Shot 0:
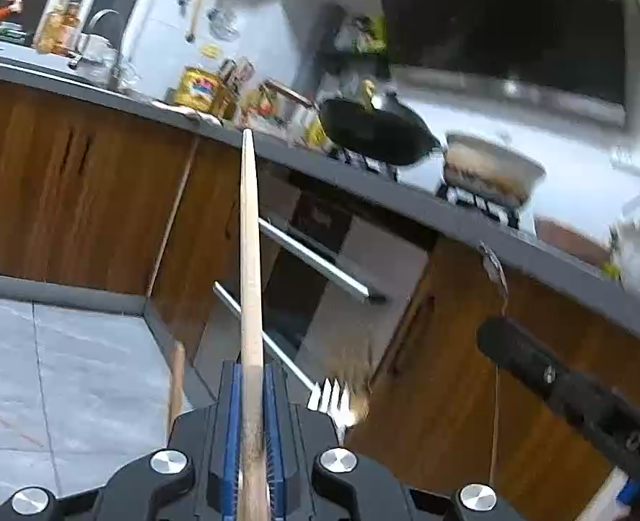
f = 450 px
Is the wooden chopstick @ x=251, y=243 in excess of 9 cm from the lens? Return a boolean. True
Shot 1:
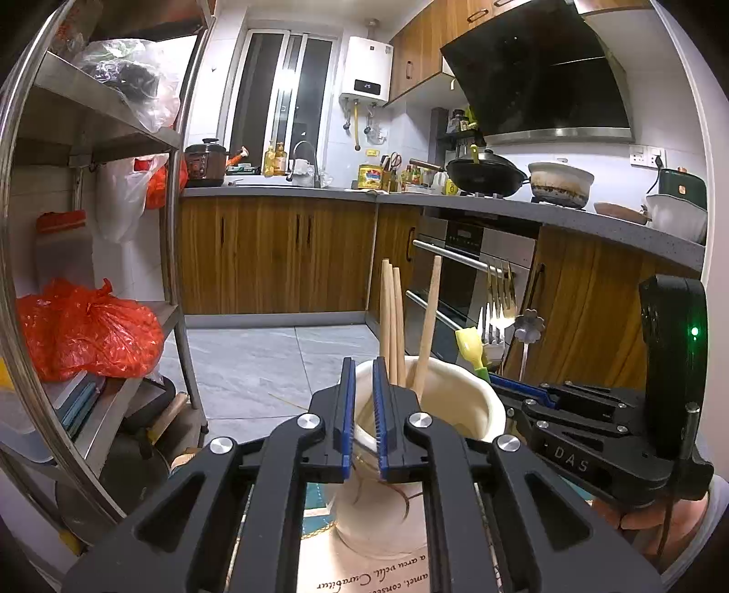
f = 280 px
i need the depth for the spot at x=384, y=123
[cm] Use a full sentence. The distance between the lens and the spot at x=384, y=123 is 182.0 cm.
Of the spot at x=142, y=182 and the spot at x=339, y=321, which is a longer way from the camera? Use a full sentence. Of the spot at x=142, y=182 and the spot at x=339, y=321, the one sitting further away is the spot at x=339, y=321.
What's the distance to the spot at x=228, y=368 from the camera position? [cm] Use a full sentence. The estimated depth of the spot at x=228, y=368 from the camera is 114.1 cm.
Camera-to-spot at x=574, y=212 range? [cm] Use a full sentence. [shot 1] Looking through the camera, the spot at x=574, y=212 is about 43.2 cm away.
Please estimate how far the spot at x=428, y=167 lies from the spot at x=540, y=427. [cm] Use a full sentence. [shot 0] The spot at x=428, y=167 and the spot at x=540, y=427 are 101.7 cm apart.
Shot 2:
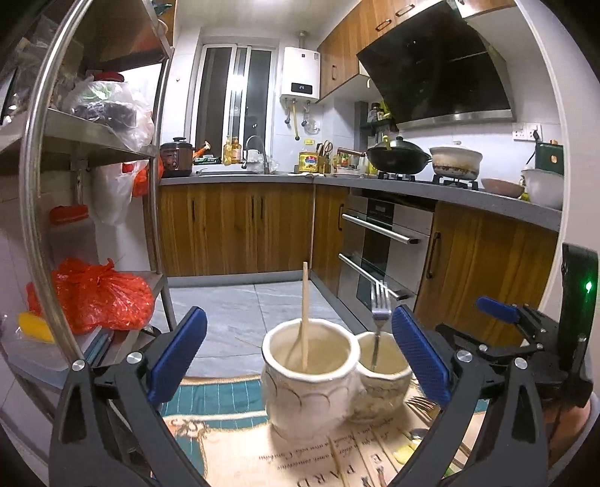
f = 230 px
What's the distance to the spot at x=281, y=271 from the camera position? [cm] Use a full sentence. By my estimate, the spot at x=281, y=271 is 169.7 cm from the camera.
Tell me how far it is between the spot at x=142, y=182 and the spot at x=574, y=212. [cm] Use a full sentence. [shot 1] The real-world distance between the spot at x=142, y=182 and the spot at x=574, y=212 is approximately 107.1 cm.
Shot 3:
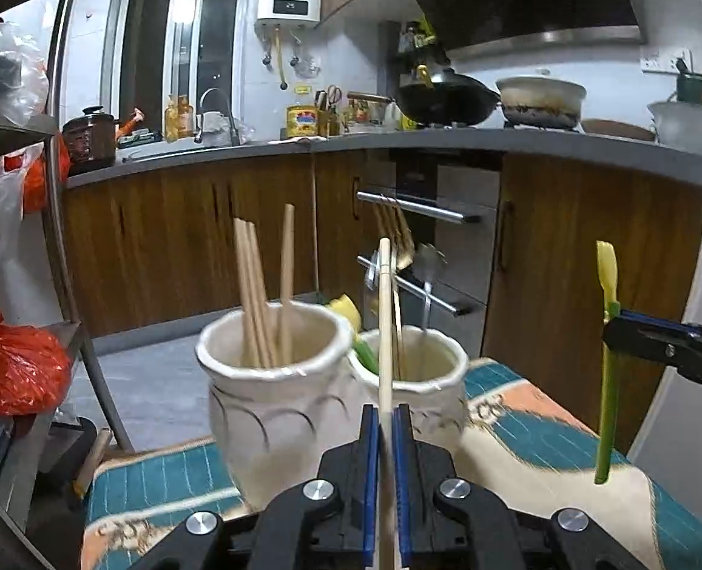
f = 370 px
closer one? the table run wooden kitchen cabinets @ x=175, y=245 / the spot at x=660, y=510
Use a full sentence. Comparing the table run wooden kitchen cabinets @ x=175, y=245 and the spot at x=660, y=510, the smaller distance from the camera belongs to the spot at x=660, y=510.
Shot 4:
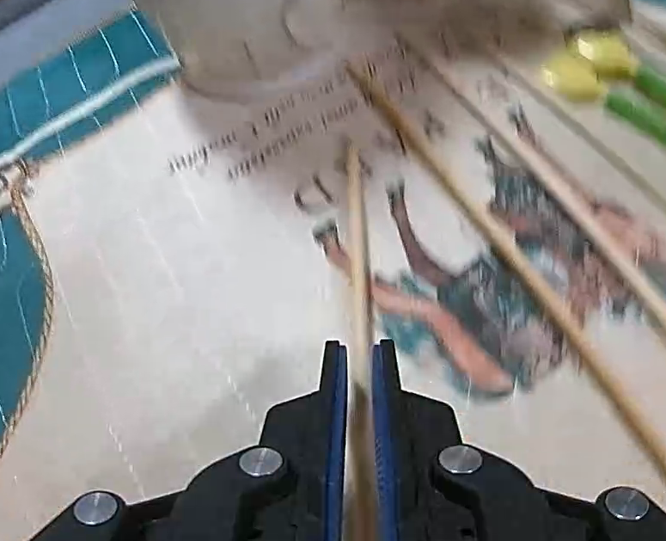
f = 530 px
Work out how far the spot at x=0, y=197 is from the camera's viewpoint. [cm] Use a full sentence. Looking through the camera, the spot at x=0, y=197 is about 19.1 cm away.
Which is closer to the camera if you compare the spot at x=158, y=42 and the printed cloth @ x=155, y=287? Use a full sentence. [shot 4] Of the spot at x=158, y=42 and the printed cloth @ x=155, y=287, the shallower in depth is the printed cloth @ x=155, y=287.
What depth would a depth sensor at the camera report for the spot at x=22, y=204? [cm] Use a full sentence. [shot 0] The distance between the lens and the spot at x=22, y=204 is 118.4 cm.
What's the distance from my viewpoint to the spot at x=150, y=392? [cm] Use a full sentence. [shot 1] The depth of the spot at x=150, y=392 is 56.5 cm.
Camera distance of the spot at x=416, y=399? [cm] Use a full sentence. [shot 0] The depth of the spot at x=416, y=399 is 67.3 cm.
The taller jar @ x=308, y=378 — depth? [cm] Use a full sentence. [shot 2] The taller jar @ x=308, y=378 lies at roughly 14.9 cm from the camera.
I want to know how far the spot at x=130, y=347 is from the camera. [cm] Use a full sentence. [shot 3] The z-distance from the camera to the spot at x=130, y=347 is 143.3 cm.
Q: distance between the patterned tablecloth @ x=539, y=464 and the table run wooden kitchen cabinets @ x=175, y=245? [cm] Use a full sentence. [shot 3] The estimated distance from the table run wooden kitchen cabinets @ x=175, y=245 to the patterned tablecloth @ x=539, y=464 is 149.2 cm.
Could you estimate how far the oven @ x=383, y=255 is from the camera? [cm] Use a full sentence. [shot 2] The oven @ x=383, y=255 lies at roughly 89.0 cm from the camera.
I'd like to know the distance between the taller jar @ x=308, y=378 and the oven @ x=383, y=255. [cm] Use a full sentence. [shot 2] Taking depth into account, the taller jar @ x=308, y=378 and the oven @ x=383, y=255 are 81.7 cm apart.
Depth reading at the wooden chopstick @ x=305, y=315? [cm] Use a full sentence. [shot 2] The wooden chopstick @ x=305, y=315 appears at a camera distance of 21.6 cm.
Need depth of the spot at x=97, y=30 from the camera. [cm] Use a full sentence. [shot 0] The distance between the lens and the spot at x=97, y=30 is 156.9 cm.
